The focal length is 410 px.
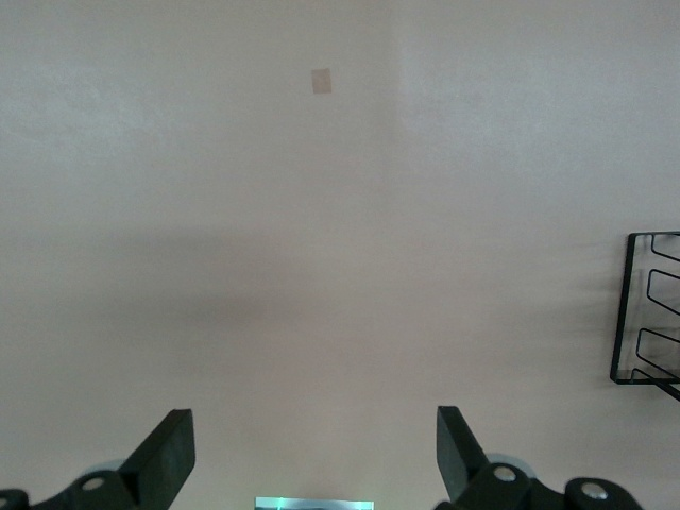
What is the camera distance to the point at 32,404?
636mm

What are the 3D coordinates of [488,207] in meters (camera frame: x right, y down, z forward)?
(0.198, -0.071, 0.561)

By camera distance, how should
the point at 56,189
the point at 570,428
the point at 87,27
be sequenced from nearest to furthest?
the point at 87,27 → the point at 56,189 → the point at 570,428

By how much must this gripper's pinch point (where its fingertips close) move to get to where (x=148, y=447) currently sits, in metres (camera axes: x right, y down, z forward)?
(-0.048, -0.006, -0.043)

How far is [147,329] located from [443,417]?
568 mm

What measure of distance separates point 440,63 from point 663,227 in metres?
0.381

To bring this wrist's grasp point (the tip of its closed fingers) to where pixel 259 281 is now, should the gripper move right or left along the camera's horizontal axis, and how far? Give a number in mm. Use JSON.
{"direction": "left", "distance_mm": 109}

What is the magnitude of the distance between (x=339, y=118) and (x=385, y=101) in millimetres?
63

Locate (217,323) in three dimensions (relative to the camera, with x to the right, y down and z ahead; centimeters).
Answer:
(-18.5, 9.4, 60.2)

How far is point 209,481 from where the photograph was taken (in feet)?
2.168

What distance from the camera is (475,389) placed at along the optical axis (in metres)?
0.618

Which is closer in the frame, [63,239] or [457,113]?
[457,113]

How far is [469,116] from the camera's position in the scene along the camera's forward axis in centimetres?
53.5

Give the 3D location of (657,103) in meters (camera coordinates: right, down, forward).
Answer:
(0.406, -0.202, 0.528)

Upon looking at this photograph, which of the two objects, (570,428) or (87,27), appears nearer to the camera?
(87,27)

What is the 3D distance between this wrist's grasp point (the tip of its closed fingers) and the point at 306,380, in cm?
47.3

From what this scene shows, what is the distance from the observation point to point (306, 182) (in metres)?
0.557

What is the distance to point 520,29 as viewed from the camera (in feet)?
1.676

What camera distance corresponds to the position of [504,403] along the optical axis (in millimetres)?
622

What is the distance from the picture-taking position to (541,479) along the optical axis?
0.648 metres

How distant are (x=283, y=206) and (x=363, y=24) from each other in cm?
25.2

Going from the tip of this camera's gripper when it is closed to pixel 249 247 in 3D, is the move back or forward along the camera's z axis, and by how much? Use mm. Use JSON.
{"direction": "forward", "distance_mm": 413}

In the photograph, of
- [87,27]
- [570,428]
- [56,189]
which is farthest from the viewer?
[570,428]

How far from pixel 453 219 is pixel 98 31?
1.709 ft

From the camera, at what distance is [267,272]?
58.5cm

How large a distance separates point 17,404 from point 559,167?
874 mm
